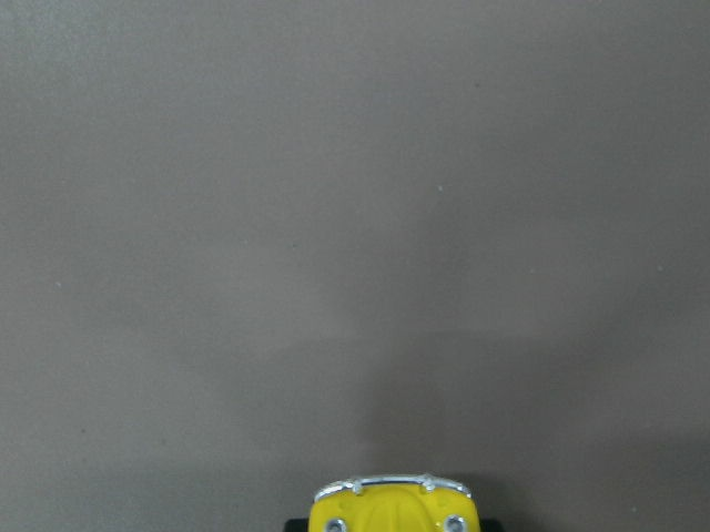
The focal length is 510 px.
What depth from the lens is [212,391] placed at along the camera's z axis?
0.171 metres

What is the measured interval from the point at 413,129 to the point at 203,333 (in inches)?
3.72

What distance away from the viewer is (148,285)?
168 millimetres

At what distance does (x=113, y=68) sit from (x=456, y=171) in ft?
0.369

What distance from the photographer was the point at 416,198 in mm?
164

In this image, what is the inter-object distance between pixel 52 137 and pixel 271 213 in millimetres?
73

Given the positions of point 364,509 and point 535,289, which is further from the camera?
point 535,289

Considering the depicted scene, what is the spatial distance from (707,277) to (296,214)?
134mm

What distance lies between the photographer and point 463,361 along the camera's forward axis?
0.556ft

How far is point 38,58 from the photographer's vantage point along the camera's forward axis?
0.161 m

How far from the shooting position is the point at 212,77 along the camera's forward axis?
161mm

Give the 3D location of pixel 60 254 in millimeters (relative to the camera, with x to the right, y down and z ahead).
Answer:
(-96, -5, 167)

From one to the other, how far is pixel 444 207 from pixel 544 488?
0.101m

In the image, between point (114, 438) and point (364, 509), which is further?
point (114, 438)

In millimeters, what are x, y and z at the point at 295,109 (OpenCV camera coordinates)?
(-19, -50, 162)

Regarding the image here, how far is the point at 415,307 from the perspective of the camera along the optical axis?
16.8 cm

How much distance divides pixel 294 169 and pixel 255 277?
1.46 inches

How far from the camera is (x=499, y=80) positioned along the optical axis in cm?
16.0

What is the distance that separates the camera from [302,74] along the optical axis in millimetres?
161

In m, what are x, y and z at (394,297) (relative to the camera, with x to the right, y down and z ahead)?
(0.013, 0.010, 0.167)
